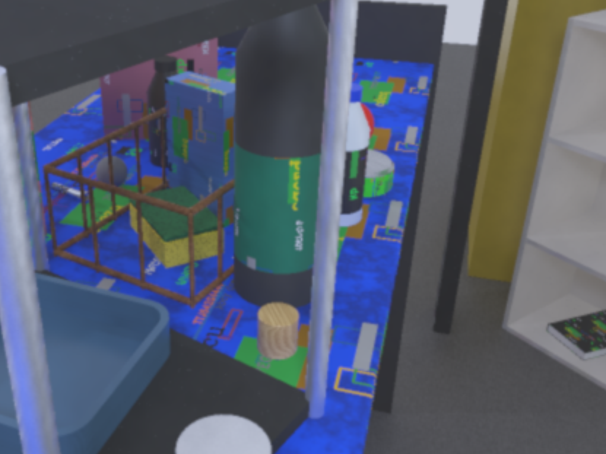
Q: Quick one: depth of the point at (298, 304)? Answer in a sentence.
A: The point at (298, 304) is at a depth of 0.706m.
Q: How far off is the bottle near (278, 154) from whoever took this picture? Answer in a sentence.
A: Seen from the camera, the bottle near (278, 154) lies at a depth of 0.627m.
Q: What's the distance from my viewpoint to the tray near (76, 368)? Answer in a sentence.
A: From where the picture was taken, the tray near (76, 368) is about 0.582m away.
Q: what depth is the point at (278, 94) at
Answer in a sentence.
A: Looking through the camera, the point at (278, 94) is about 0.602m away.
